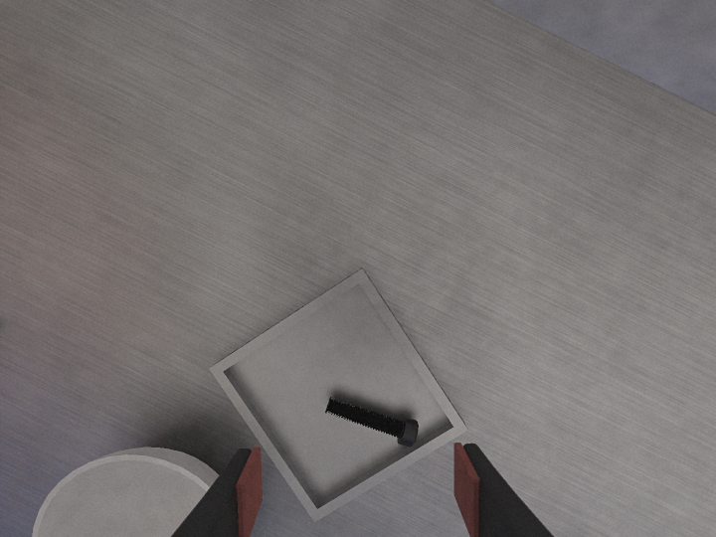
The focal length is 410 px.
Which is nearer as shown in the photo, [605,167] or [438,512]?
[605,167]

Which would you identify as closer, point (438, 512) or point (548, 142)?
point (548, 142)

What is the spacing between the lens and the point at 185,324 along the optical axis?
0.246 m

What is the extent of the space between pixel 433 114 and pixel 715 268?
183 mm

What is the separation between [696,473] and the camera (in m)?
0.241

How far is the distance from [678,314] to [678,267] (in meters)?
0.028

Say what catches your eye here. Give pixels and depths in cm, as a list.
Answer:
- bowl [125, 495]: 25.2 cm
- bolt [377, 422]: 23.2 cm
- tray [345, 367]: 24.1 cm

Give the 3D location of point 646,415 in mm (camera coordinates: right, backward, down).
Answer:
(170, -240, 87)

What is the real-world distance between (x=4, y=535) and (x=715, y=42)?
0.692m

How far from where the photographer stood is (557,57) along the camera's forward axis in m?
0.225

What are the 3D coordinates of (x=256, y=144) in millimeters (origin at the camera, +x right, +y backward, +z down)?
(-59, -236, -72)

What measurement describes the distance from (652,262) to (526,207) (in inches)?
3.10

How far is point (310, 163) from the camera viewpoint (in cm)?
23.5

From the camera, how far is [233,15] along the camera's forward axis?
230 millimetres

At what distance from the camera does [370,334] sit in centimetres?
23.9

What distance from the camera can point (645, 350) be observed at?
0.236 m

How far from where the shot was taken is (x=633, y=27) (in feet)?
1.340
